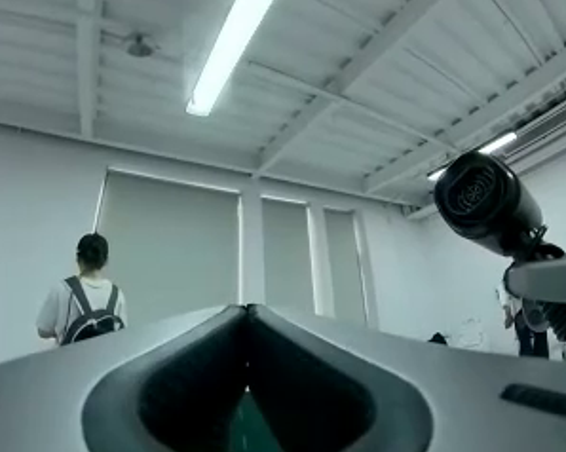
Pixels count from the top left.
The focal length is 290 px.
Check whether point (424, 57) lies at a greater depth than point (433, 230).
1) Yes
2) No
2)
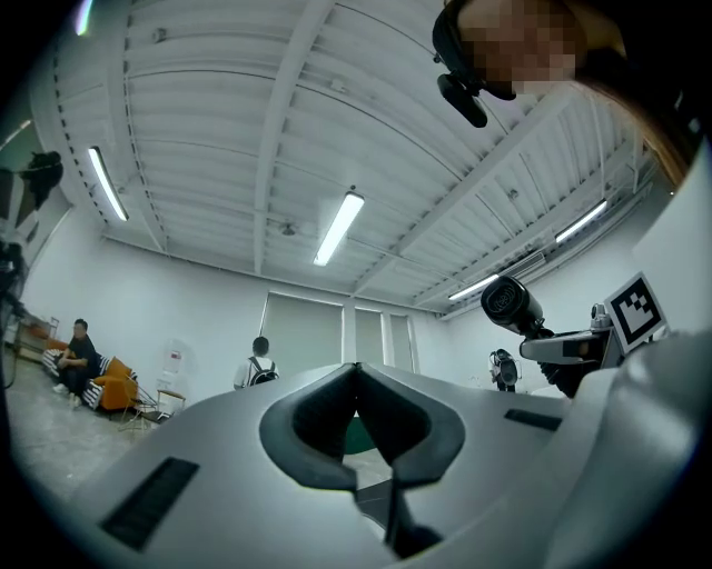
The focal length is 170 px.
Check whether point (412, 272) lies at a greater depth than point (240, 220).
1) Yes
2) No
1)
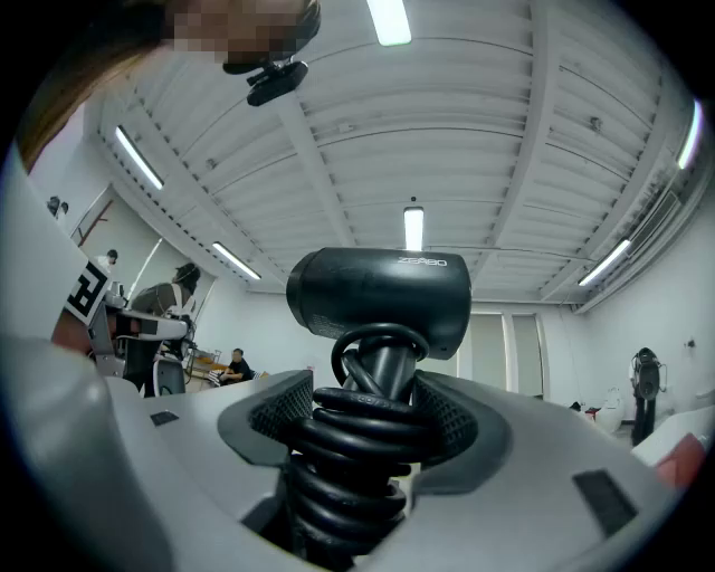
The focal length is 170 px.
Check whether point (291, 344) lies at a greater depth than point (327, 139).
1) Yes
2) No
1)
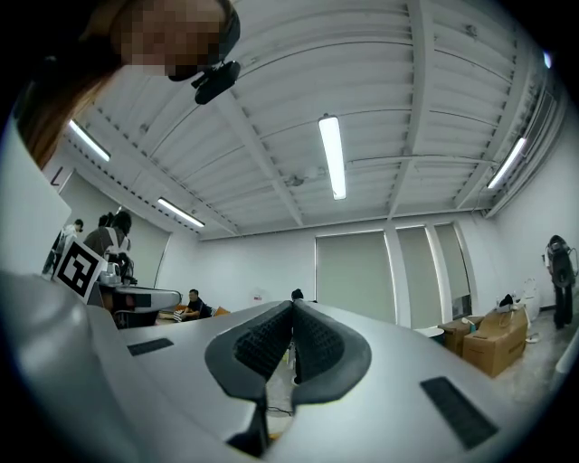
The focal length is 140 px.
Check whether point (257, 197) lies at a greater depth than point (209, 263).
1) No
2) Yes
1)
